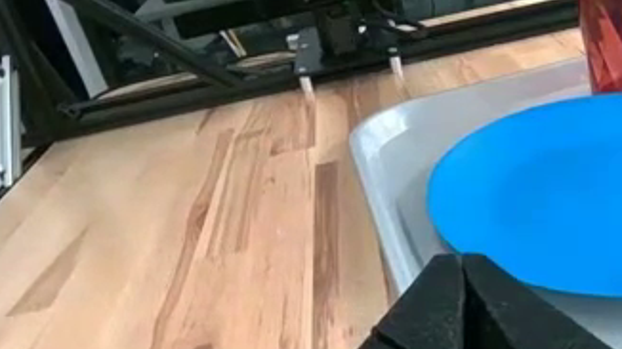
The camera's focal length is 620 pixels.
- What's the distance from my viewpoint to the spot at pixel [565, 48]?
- 63.6 centimetres
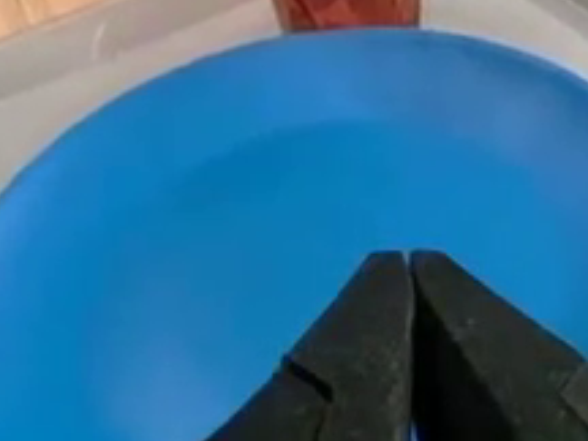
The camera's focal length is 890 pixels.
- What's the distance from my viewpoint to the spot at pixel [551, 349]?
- 7.7 centimetres
